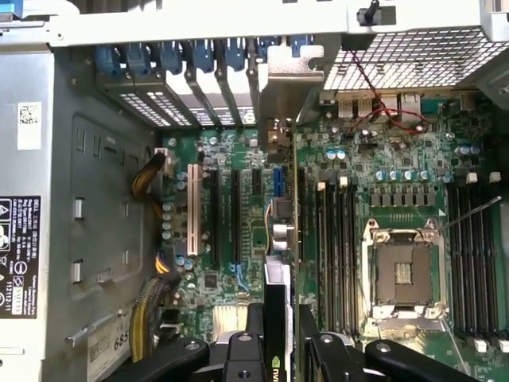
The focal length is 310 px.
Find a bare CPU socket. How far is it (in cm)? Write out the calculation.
Location: (406, 271)
Edges: (404, 245), (404, 305)
Apparent size = 305 − 245 = 60 px
Real size ≈ 5.5 cm
Depth = focal length × real size / apparent size = 310 × 5.5 / 60 = 28.4 cm
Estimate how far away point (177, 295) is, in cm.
29.3
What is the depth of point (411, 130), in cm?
29.8
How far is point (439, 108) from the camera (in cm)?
29.7
